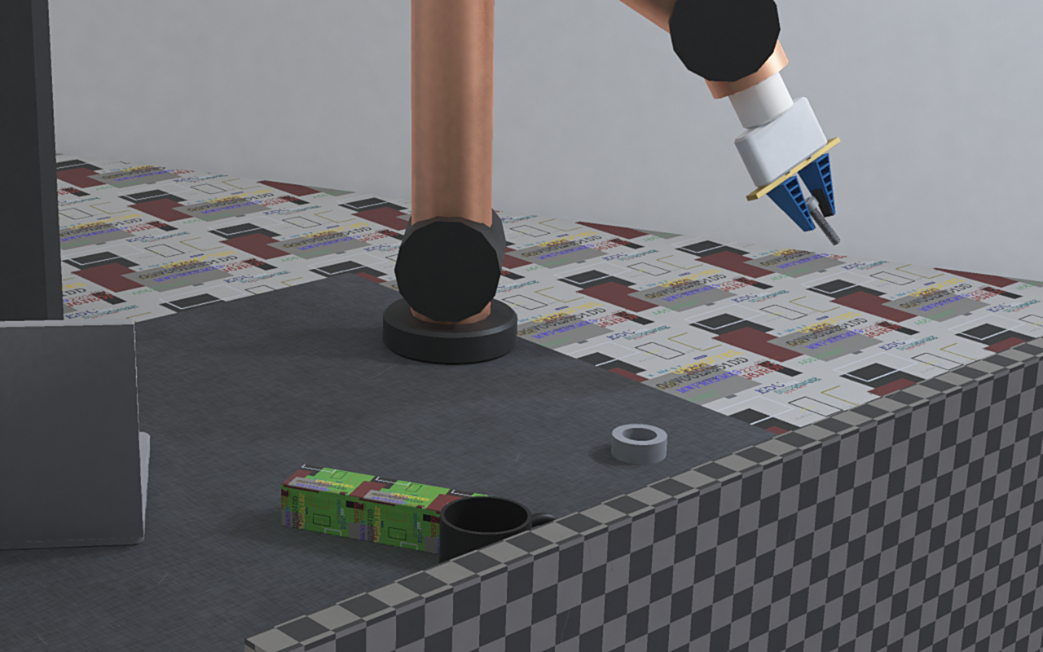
larger camera distance the box at pixel 366,507 or the bolt at pixel 820,220 = bolt
z offset the spot at 684,44 from the spot at 10,423 (m) = 0.41
the spot at 715,21 depth (from camera) (m) = 1.83
